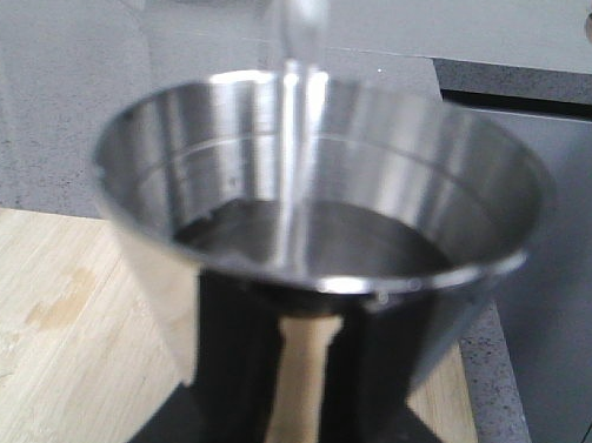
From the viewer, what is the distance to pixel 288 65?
0.372ft

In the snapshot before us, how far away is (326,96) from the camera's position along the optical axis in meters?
0.12

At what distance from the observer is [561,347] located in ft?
3.09

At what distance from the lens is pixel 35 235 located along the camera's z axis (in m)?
0.33

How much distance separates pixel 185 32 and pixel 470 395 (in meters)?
0.63

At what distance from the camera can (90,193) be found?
408 millimetres

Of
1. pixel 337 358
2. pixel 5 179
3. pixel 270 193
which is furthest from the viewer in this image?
pixel 5 179

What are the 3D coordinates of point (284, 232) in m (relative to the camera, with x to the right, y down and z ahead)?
(-0.003, 0.003, 0.138)

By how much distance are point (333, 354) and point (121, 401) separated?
0.668 feet

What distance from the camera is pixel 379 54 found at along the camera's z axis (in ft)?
2.40

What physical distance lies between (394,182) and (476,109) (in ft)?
2.29

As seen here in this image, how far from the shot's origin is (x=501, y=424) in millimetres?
270

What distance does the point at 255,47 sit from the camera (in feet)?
2.36

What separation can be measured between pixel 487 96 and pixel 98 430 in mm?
674

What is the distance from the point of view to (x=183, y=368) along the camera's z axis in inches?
3.11

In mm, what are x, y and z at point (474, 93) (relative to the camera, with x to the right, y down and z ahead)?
(233, -168, 763)

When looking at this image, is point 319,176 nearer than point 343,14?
Yes

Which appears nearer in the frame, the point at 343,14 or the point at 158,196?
the point at 158,196

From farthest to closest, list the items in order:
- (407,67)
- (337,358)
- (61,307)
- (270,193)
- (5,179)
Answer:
(407,67), (5,179), (61,307), (270,193), (337,358)

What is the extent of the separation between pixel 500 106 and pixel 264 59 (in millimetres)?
322

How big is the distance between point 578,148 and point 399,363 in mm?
791

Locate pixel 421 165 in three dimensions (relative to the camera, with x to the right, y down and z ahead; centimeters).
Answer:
(2.6, -1.2, 11.9)

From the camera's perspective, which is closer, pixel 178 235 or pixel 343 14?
pixel 178 235
